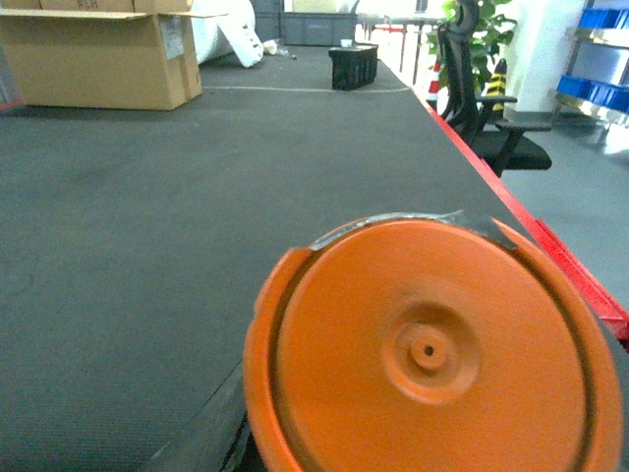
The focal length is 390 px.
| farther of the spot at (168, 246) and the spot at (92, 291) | the spot at (168, 246) |
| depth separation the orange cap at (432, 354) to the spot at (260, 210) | 58.5 cm |
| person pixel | no person in view |
